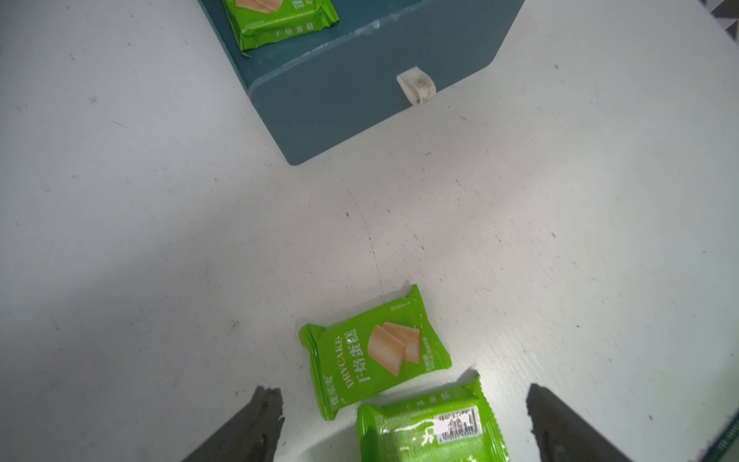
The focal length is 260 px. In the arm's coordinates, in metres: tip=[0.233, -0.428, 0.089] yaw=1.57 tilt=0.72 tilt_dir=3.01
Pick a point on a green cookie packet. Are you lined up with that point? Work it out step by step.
Green cookie packet: at (368, 353)
Where the gripper would land if lowered straight down: (378, 362)
Offset right in the image ≈ -0.006 m
Offset up in the image ≈ 0.005 m
Image right, in the arm's axes = (cos(yaw), sin(yaw)) = (cos(1.57), sin(1.57)) = (0.001, 1.000)
Image up, in the arm's axes = (-sin(yaw), cos(yaw)) = (-1.000, 0.001)
Move = offset right × image right + offset up × image up = -0.006 × (0.001, 1.000) + 0.005 × (-1.000, 0.001) = (-0.005, -0.006) m
Goal = tip + move = (0.233, -0.428) + (-0.005, -0.006) = (0.228, -0.434) m
Length of the move = √((-0.005)² + (-0.006)²) = 0.008 m
Lined up (within 0.02 m)? 0.008 < 0.02, so yes
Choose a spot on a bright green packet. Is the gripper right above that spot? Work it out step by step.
Bright green packet: at (442, 426)
Where the gripper would land if lowered straight down: (378, 362)
Offset right in the image ≈ 0.037 m
Offset up in the image ≈ -0.033 m
Image right, in the arm's axes = (cos(yaw), sin(yaw)) = (cos(1.57), sin(1.57)) = (0.001, 1.000)
Image up, in the arm's axes = (-sin(yaw), cos(yaw)) = (-1.000, 0.001)
Move = offset right × image right + offset up × image up = 0.037 × (0.001, 1.000) + (-0.033) × (-1.000, 0.001) = (0.033, 0.037) m
Goal = tip + move = (0.233, -0.428) + (0.033, 0.037) = (0.266, -0.391) m
Length of the move = √(0.033² + 0.037²) = 0.050 m
Lined up (within 0.02 m)? 0.050 ≥ 0.02, so no
